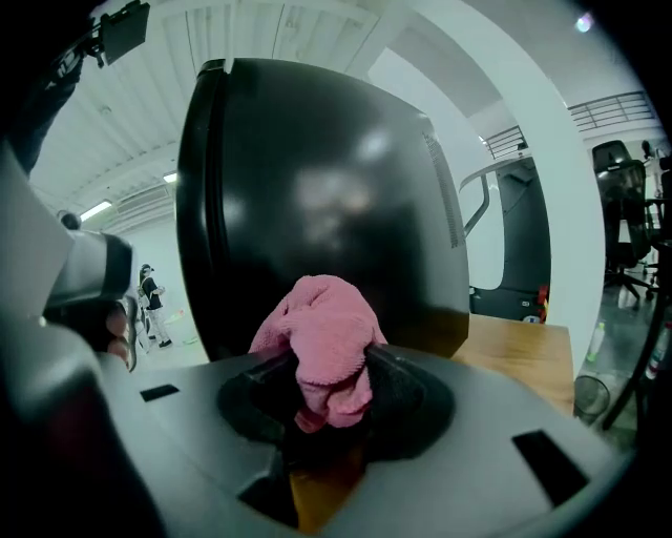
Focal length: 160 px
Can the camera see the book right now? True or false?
False
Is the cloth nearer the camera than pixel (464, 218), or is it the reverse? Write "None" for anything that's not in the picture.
cloth
